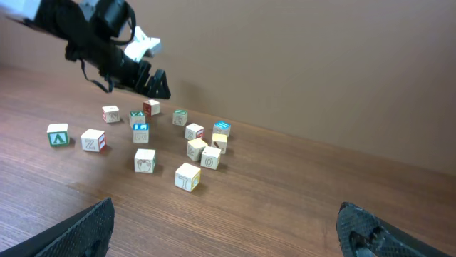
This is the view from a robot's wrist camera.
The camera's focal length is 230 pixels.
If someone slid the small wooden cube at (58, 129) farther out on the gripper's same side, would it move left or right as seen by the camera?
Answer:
Left.
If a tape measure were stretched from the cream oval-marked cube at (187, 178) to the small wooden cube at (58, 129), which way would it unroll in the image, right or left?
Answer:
Left.
